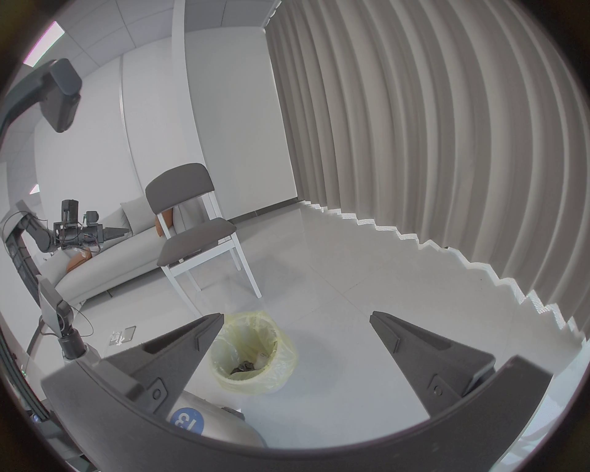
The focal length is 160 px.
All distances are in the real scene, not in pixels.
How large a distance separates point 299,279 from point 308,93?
1.821 meters

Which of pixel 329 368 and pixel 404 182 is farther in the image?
pixel 404 182

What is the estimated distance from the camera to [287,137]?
2.054 metres

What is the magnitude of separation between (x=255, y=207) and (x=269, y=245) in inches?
39.26

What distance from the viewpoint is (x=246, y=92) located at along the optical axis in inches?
64.10

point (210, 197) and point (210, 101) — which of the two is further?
point (210, 101)

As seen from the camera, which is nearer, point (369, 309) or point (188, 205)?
point (369, 309)

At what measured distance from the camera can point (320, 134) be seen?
145.7 centimetres

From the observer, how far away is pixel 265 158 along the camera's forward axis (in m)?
2.063

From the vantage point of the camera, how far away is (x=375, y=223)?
137.3cm

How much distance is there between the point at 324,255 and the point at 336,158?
37.29 inches

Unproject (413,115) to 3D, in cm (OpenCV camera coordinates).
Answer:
(72.3, -72.8, 67.5)

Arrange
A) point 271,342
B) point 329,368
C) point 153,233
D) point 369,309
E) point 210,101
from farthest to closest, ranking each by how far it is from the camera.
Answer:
point 210,101 → point 153,233 → point 369,309 → point 329,368 → point 271,342

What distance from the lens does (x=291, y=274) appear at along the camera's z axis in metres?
1.004

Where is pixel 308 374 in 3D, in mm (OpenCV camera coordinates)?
(49, 507, 469)

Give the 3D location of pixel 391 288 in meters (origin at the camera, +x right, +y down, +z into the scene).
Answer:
(0.501, 0.272, 0.728)

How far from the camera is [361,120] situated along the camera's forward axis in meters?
1.029

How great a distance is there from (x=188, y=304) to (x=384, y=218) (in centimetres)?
146.5

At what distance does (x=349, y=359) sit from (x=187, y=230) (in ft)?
3.354

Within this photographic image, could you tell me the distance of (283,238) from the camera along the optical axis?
148.1 centimetres

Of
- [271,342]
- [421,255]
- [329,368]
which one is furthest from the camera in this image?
[421,255]

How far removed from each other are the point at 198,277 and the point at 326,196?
151.8 centimetres

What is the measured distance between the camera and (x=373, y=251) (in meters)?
1.034
